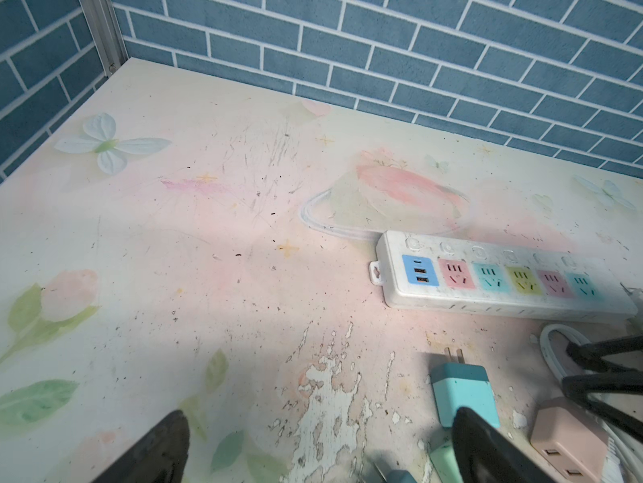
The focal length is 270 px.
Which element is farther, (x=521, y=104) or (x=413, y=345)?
(x=521, y=104)

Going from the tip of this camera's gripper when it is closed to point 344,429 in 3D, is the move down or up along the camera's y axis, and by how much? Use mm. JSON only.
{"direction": "down", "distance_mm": 82}

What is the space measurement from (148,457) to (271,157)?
1.191ft

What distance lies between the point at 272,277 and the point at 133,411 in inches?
5.69

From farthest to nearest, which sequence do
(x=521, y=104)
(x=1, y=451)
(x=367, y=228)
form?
(x=521, y=104) → (x=367, y=228) → (x=1, y=451)

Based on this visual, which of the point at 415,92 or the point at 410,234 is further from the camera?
the point at 415,92

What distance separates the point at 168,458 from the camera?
7.6 cm

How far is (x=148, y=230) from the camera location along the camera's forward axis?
0.913ft

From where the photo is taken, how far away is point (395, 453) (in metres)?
0.201

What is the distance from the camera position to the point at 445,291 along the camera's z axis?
0.267 meters

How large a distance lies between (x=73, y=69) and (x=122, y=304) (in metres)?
0.425

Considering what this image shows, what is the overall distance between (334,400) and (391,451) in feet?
0.181

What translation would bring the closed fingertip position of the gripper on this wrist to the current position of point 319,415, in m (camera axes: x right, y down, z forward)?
(-0.001, 0.073, 0.115)

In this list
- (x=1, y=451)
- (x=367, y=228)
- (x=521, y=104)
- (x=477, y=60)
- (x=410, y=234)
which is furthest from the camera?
(x=521, y=104)

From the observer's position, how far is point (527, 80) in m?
0.522

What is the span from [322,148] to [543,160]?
47.7cm

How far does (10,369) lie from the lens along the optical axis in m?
0.185

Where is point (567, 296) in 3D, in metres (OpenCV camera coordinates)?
(0.274, 0.058, 0.300)

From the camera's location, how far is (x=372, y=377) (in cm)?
23.3

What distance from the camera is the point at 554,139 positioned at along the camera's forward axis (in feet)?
1.955

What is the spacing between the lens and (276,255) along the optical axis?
0.290 m

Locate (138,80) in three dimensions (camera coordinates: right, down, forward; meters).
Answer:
(-0.290, -0.237, 0.441)

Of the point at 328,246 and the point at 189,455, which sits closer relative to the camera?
the point at 189,455

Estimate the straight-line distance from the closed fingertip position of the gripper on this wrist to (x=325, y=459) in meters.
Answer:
0.136

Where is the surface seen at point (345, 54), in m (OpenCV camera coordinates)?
(0.041, -0.303, 0.492)

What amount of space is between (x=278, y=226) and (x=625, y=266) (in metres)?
0.530

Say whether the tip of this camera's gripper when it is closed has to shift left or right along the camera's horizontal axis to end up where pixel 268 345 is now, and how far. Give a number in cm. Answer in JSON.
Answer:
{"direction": "left", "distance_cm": 4.6}
